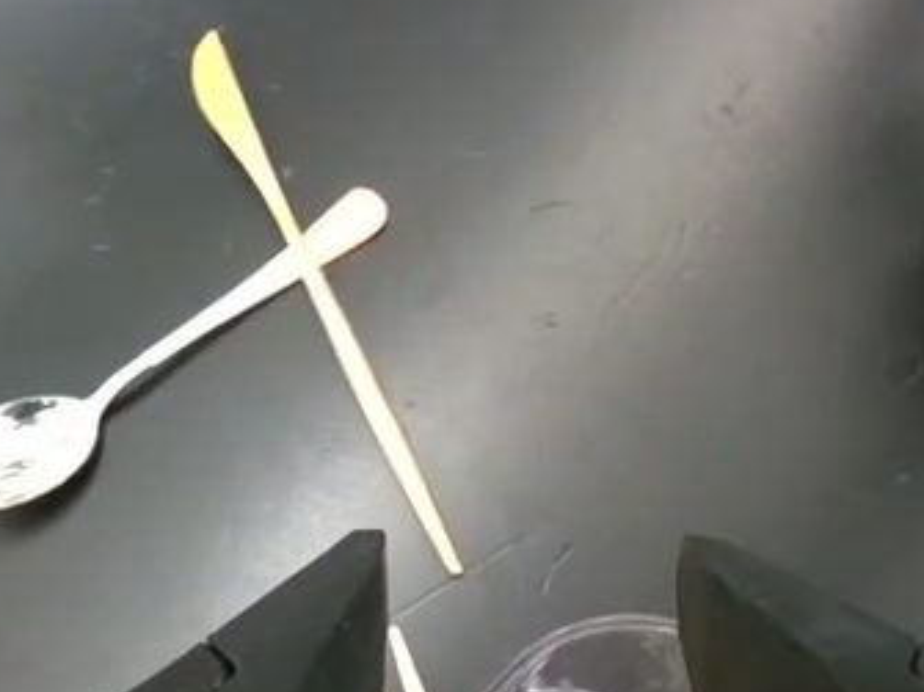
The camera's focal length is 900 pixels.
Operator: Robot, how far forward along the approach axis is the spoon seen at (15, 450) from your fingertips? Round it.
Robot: Along where the gripper points, the separation between its tips and the spoon seen at (15, 450) is 0.16 m.
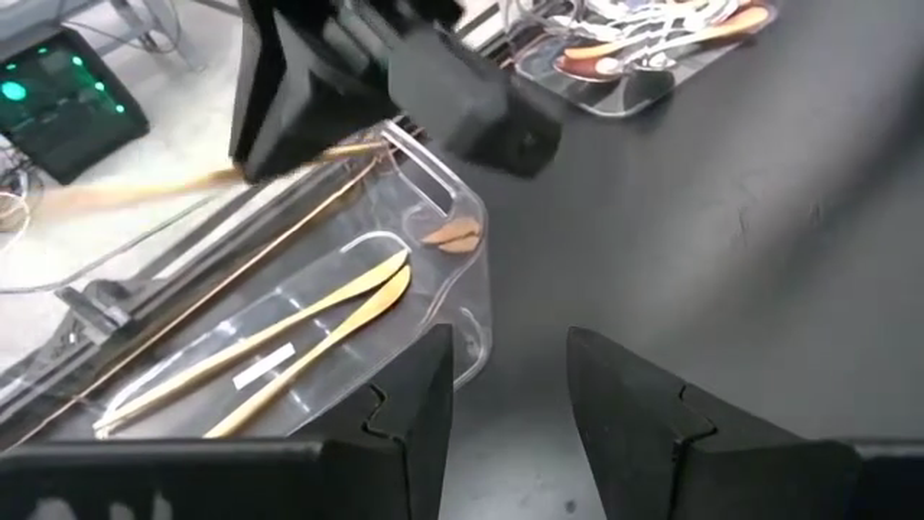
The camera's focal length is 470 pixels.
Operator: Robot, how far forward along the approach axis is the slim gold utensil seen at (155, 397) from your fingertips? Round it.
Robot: Along where the gripper points, the separation between its tips and the slim gold utensil seen at (155, 397) is 0.15 m.
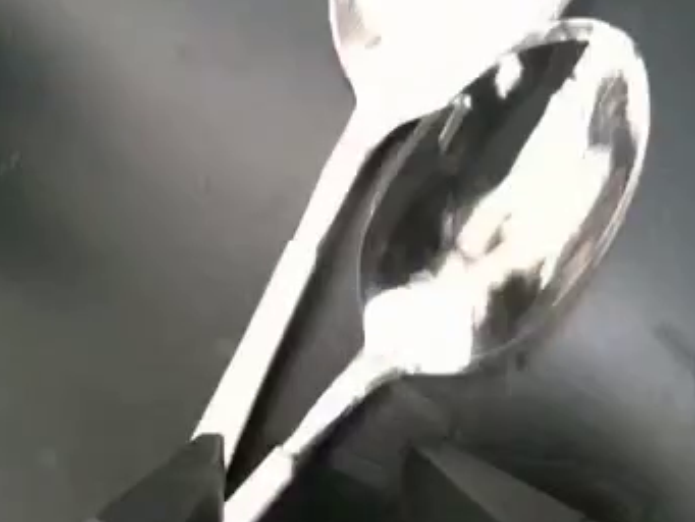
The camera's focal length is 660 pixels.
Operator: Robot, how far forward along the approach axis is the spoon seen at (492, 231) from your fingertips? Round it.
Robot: Along where the gripper points, the separation between its tips and the spoon seen at (492, 231) is 0.01 m.
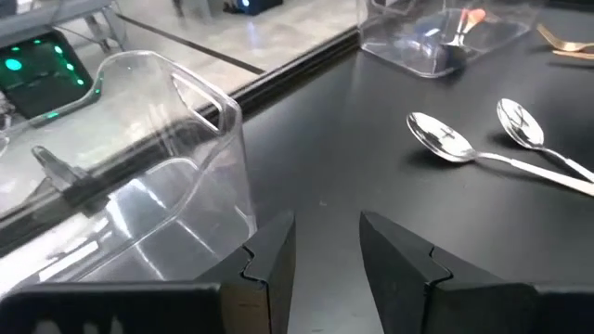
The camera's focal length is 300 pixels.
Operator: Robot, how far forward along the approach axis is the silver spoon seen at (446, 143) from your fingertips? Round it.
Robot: Along where the gripper points, the separation between its tips and the silver spoon seen at (446, 143) is 0.16 m.
